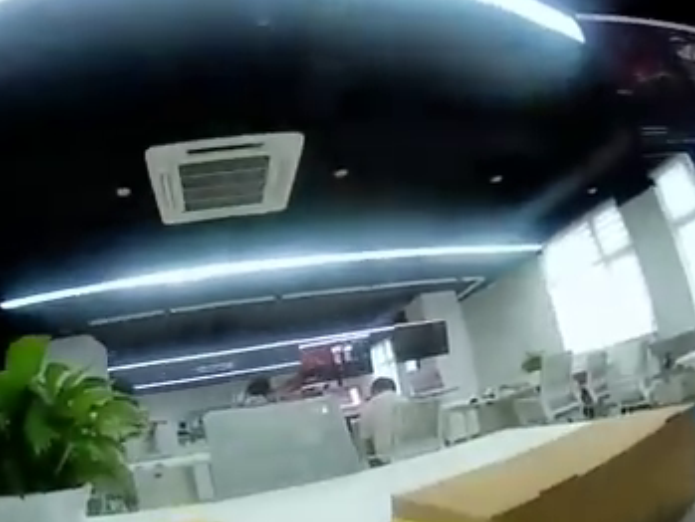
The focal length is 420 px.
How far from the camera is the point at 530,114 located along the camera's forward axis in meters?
2.939

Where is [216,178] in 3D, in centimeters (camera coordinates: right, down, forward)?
(-82.8, -55.7, 259.0)

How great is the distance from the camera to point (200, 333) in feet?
17.319

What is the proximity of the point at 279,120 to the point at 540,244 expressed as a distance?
4272 mm

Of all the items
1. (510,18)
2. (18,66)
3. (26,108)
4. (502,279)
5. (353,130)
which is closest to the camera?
(18,66)

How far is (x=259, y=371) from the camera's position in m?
5.093

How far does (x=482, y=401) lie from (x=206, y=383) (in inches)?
130.67

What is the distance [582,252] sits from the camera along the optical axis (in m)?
4.830

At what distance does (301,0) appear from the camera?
1.749 metres

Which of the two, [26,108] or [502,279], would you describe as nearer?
[26,108]

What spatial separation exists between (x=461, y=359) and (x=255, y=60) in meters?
4.662

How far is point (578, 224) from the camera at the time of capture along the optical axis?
193.38 inches

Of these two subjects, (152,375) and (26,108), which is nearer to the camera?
(26,108)

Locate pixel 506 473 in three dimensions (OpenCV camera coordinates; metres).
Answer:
(0.138, 0.166, 0.296)

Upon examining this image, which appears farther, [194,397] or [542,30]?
[194,397]

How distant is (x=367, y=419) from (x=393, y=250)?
2.154 meters

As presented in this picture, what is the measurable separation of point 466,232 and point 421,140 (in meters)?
1.983

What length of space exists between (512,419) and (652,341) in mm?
1903

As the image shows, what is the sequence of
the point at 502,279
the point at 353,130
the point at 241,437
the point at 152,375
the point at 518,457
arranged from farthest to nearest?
the point at 502,279, the point at 152,375, the point at 353,130, the point at 241,437, the point at 518,457

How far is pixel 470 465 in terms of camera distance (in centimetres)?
80.7

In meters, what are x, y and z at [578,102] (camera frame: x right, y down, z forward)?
(1.868, -1.355, 2.851)

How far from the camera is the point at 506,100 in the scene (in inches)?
108.01

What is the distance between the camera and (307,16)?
184.4 cm
